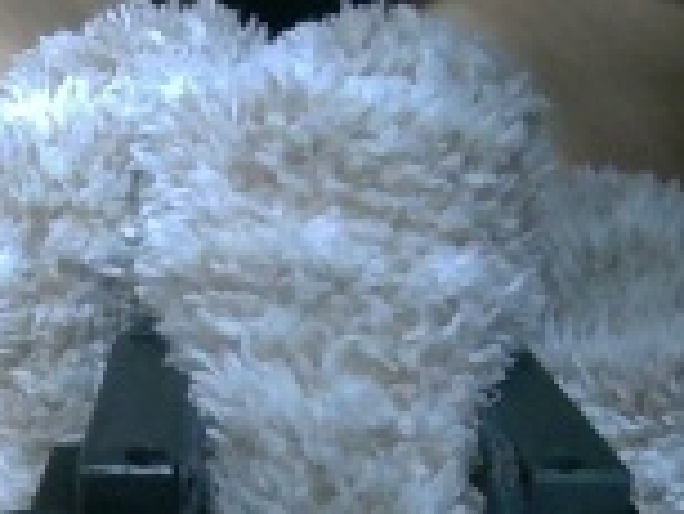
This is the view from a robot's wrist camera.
farther from camera: the spot at (400, 332) than the spot at (681, 377)? True or false?
false
What's the camera's distance to the white fluffy cloth near (342, 198)?
around 95 mm
Tell me how far into the scene the spot at (288, 462) sits, measured from the camera.
around 84 mm
Estimate how far the white fluffy cloth near (342, 198) lies from the spot at (681, 377) in the physical scene.
around 44 mm
Work out whether the spot at (11, 29) or the spot at (20, 176) is the more distant one.
the spot at (11, 29)
depth of the spot at (248, 297)
around 90 mm
Tell me how far into the scene the spot at (114, 324) sits, measured from the camera.
around 96 mm
Tell me how far it is between the spot at (11, 29) and the spot at (400, 332).
around 116 mm
